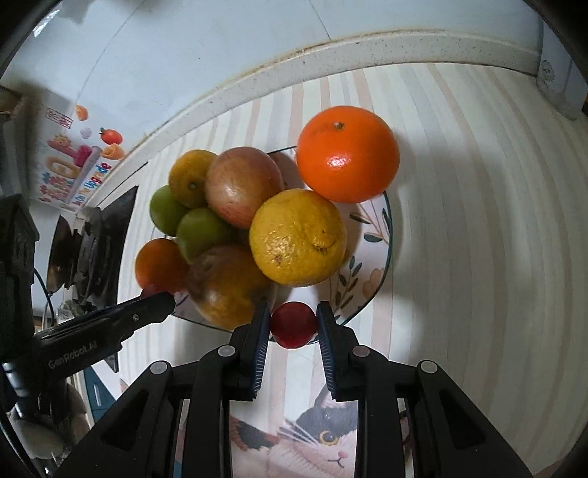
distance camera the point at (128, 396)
About 44 millimeters.
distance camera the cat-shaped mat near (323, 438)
About 141 millimeters.
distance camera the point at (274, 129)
About 240 millimeters.
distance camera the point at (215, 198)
About 159 millimeters.
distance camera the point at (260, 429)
About 166 millimeters.
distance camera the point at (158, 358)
About 250 millimeters.
